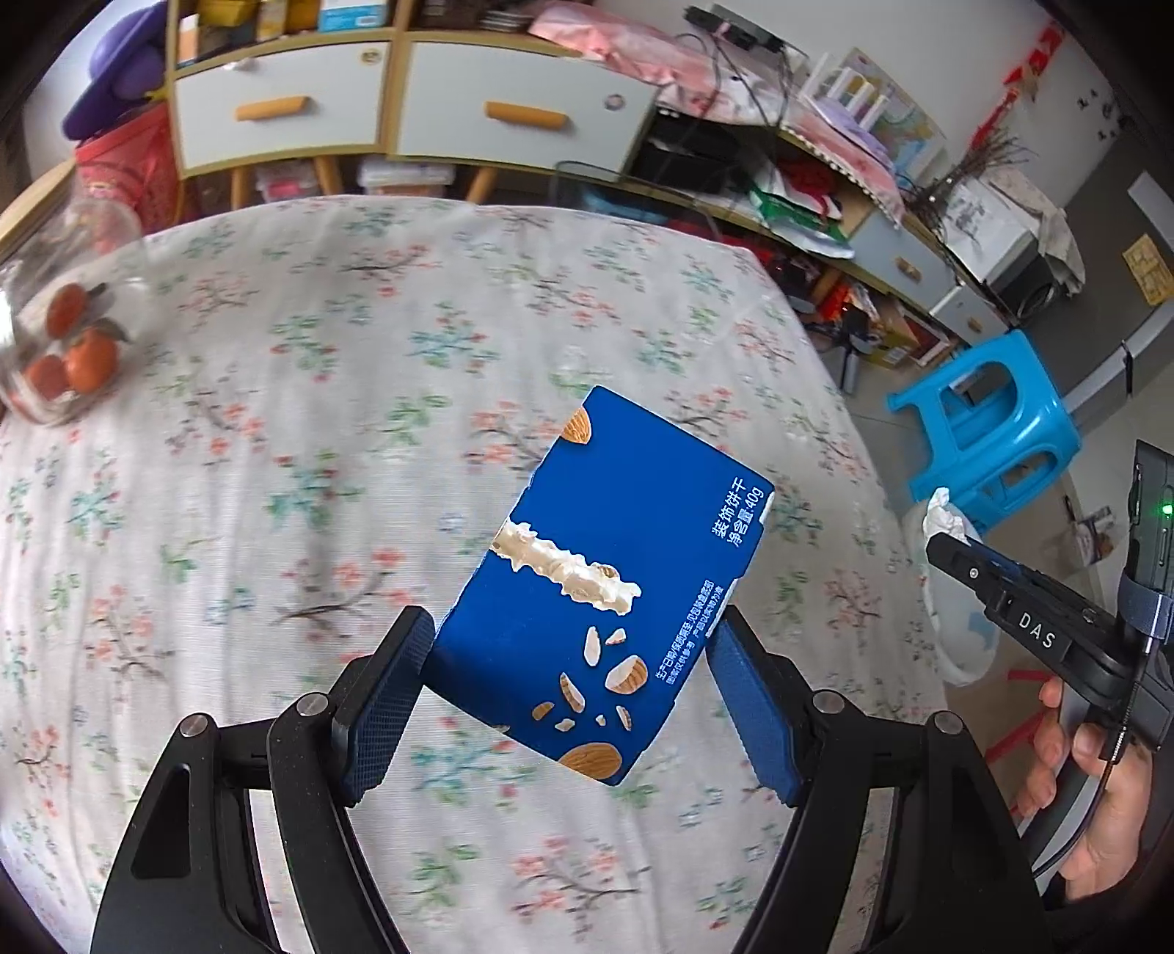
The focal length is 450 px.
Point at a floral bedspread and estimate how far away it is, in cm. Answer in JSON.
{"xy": [356, 379], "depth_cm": 18.5}
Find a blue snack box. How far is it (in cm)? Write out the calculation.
Pixel: (617, 561)
Edge pixels: (501, 529), (703, 645)
Size in the image = √((703 − 501)² + (645 − 529)²) = 233 px
Physical size ≈ 5.3 cm
Distance from the camera = focal length × physical size ÷ size in the image = 450 × 5.3 ÷ 233 = 10.2 cm
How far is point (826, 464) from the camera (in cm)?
26.0
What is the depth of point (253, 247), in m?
0.196
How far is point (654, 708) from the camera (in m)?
0.092
